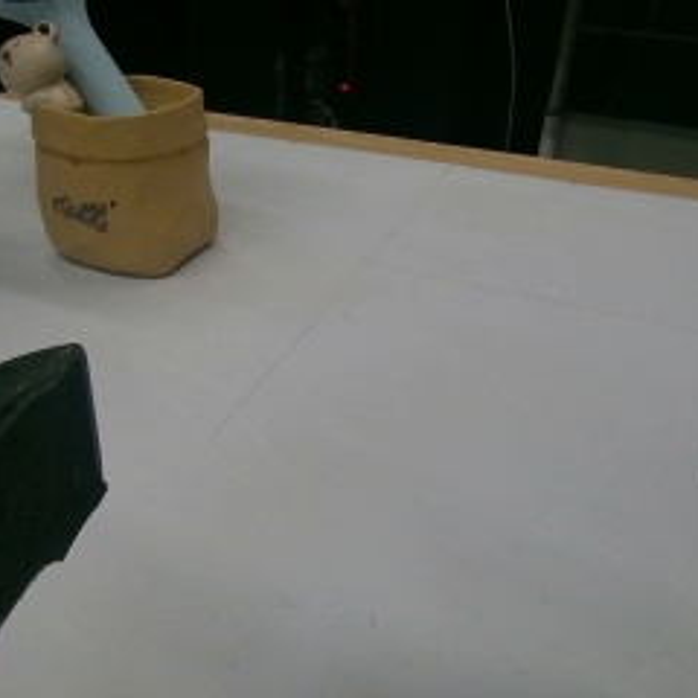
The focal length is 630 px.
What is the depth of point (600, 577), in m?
0.169
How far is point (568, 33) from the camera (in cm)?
145.1
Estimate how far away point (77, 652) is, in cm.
15.2
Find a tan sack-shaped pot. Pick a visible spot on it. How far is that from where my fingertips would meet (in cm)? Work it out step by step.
Where the fingertips would meet: pixel (403, 385), depth ~ 11.2 cm
Tan sack-shaped pot: pixel (126, 190), depth ~ 27.4 cm
Forward = object depth - fingertip depth = 27.4 - 11.2 = 16.2 cm
Right of the fingertips ~ -10.7 cm
Down from the fingertips ~ -7.5 cm
Distance = sqrt(forward**2 + right**2 + down**2) = sqrt(16.2**2 + (-10.7)**2 + (-7.5)**2) = 20.8 cm
